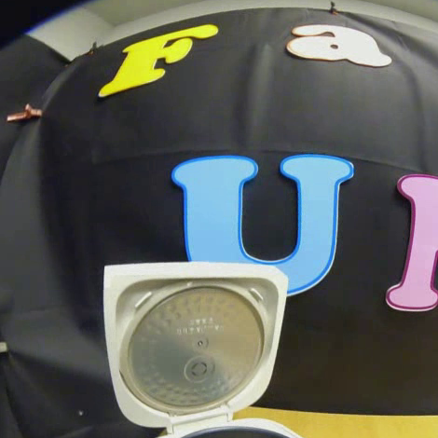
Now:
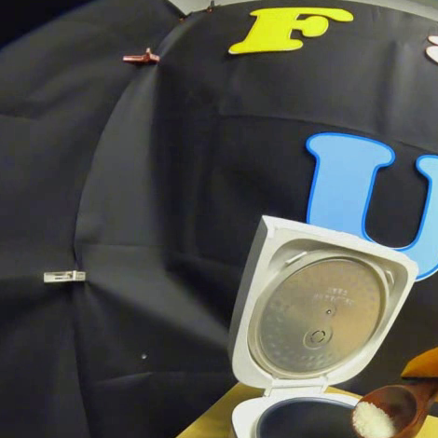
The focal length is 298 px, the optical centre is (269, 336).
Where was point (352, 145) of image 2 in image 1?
[214, 166]
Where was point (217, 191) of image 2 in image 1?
[103, 240]
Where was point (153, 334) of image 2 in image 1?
[82, 388]
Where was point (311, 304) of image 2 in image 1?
[178, 339]
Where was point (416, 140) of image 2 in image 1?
[278, 144]
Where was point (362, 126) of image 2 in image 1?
[222, 144]
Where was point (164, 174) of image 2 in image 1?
[56, 233]
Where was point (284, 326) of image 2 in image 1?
[159, 366]
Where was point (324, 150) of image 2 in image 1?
[188, 178]
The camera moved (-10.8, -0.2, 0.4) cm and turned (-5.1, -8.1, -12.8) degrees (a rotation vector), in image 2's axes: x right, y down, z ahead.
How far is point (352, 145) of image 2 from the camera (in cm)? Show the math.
Same point in image 1: (214, 166)
Lens distortion: too large to triangulate
Depth: about 43.9 cm
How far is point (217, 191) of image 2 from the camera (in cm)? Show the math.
Same point in image 1: (103, 240)
Lens distortion: too large to triangulate
Depth: about 56.8 cm
